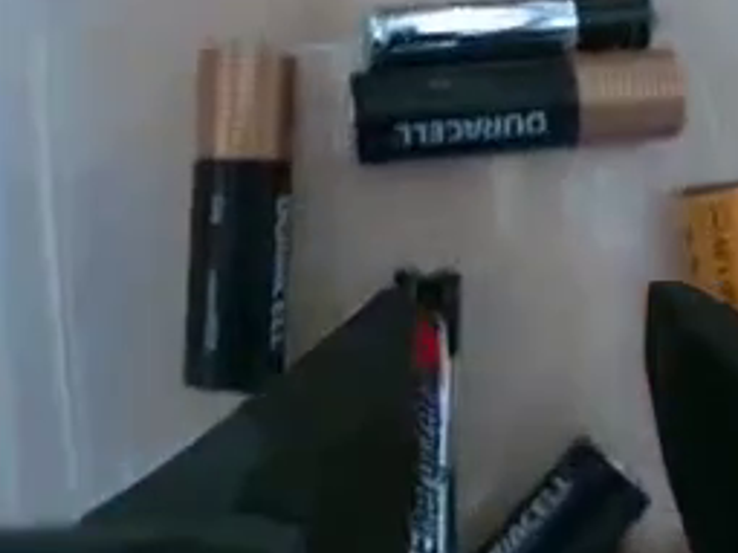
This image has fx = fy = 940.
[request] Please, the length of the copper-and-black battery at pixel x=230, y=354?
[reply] Looks like 4.4 centimeters.
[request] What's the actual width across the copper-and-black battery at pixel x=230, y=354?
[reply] Somewhere near 1.2 centimeters.
